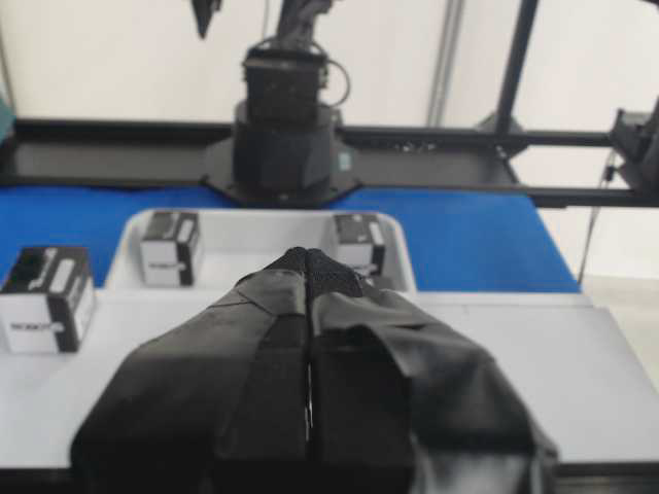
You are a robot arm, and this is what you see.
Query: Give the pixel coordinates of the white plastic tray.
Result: 257,232
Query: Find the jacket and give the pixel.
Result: Jacket not visible
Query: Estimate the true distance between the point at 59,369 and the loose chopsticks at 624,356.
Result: Not in frame
